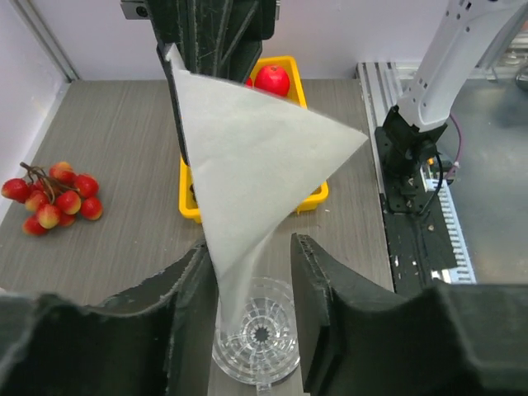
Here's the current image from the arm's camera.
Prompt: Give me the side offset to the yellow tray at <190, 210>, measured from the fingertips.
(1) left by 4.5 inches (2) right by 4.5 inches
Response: 1

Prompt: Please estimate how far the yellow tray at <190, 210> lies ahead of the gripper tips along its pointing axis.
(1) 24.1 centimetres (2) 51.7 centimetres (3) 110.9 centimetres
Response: 1

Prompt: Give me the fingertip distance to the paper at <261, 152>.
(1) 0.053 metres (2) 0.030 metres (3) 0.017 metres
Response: 1

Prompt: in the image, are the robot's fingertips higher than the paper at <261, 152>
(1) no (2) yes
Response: 1

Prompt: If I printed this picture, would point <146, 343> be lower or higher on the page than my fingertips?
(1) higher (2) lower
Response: 2

